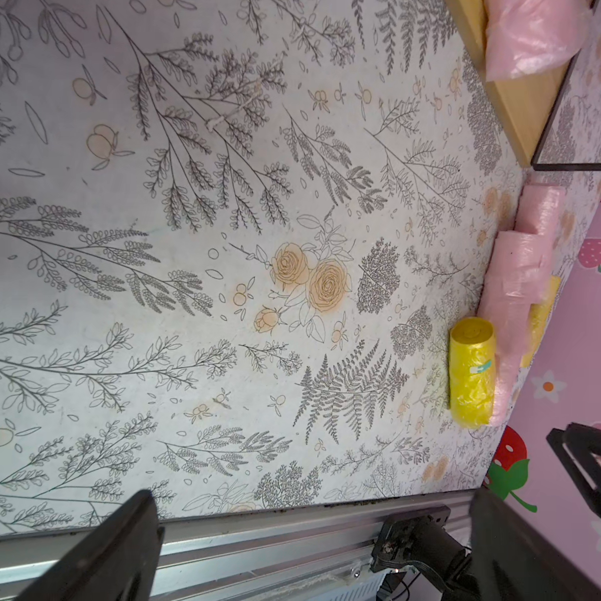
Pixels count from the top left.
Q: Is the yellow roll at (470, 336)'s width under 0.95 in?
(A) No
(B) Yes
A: (A)
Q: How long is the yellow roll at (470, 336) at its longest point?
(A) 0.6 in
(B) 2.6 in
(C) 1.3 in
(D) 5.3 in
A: (D)
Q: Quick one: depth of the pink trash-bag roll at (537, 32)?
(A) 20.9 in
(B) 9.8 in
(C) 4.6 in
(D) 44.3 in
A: (B)
